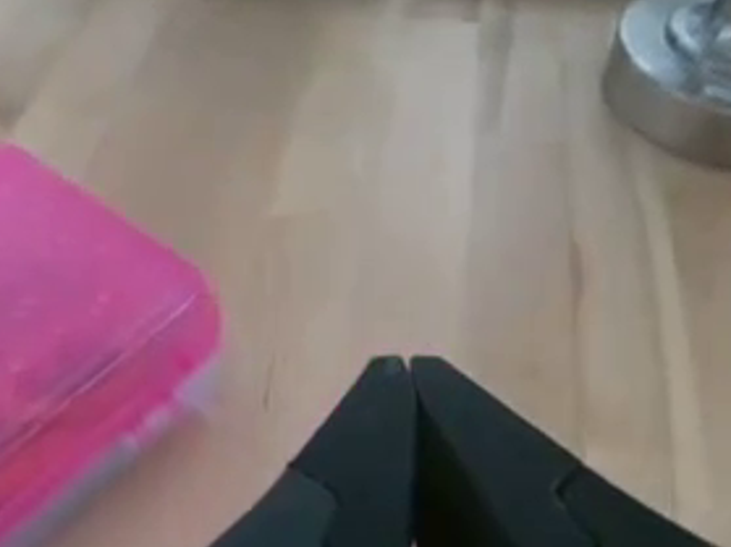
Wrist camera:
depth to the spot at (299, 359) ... 34.2 cm
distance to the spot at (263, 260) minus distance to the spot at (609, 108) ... -9.3 cm
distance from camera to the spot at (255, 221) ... 39.5 cm
